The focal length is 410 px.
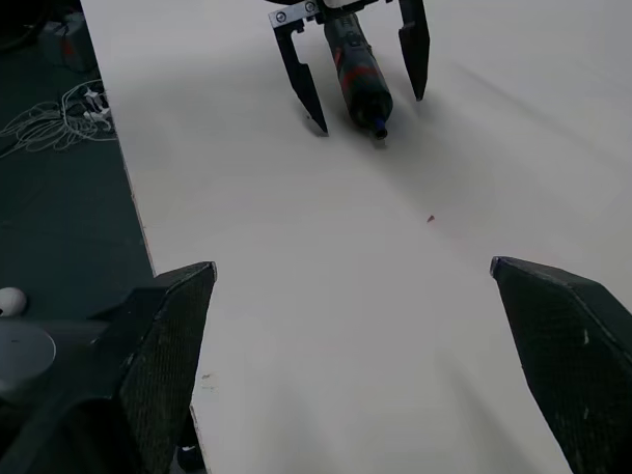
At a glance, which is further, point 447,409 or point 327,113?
point 327,113

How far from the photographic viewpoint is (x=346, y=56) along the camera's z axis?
0.32 meters

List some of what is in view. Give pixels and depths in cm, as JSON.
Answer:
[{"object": "electric screwdriver", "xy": [358, 74], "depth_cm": 30.4}]

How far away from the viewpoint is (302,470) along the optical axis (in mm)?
174

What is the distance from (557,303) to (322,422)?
0.14 meters

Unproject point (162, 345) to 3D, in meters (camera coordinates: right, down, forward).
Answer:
(-0.026, 0.019, 0.069)

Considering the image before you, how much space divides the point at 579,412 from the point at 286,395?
5.71 inches

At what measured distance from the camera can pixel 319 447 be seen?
7.05 inches

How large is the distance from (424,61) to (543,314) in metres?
0.26

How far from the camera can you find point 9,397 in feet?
1.06

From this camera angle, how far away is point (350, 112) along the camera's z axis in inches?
12.19

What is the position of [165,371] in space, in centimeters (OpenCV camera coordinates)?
(-2.6, 2.3, 7.0)

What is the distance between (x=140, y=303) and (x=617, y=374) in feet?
0.26

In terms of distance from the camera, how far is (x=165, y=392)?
0.230ft

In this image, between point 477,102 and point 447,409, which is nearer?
point 447,409

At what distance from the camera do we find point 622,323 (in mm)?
66

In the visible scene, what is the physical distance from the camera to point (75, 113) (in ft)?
4.98

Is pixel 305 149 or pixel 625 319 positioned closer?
pixel 625 319
